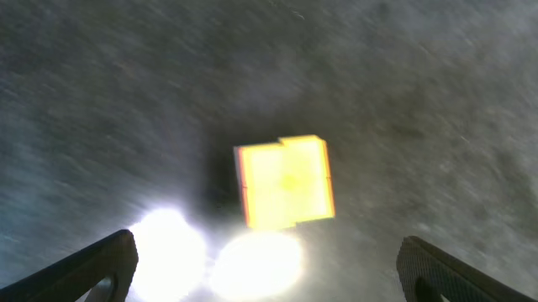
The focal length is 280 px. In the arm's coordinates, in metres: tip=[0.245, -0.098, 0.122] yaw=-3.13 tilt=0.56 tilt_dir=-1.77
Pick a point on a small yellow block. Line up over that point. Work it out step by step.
Small yellow block: pixel (286, 182)
Where the gripper would land: (254, 210)
Offset right in the picture ≈ 0.019 m
Offset up in the picture ≈ 0.017 m
Picture right, in the arm's axes = (cos(yaw), sin(yaw)) = (cos(-3.13), sin(-3.13)) = (-1.000, -0.012)
Picture up, in the arm's axes = (-sin(yaw), cos(yaw)) = (0.012, -1.000)
Move = offset right × picture right + offset up × picture up = 0.019 × (-1.000, -0.012) + 0.017 × (0.012, -1.000) = (-0.019, -0.017) m
New position = tip + move = (0.245, -0.098) + (-0.019, -0.017) = (0.226, -0.115) m
Distance to move = √((-0.019)² + (-0.017)²) = 0.025 m
Already lined up (within 0.02 m)? 0.025 ≥ 0.02, so no
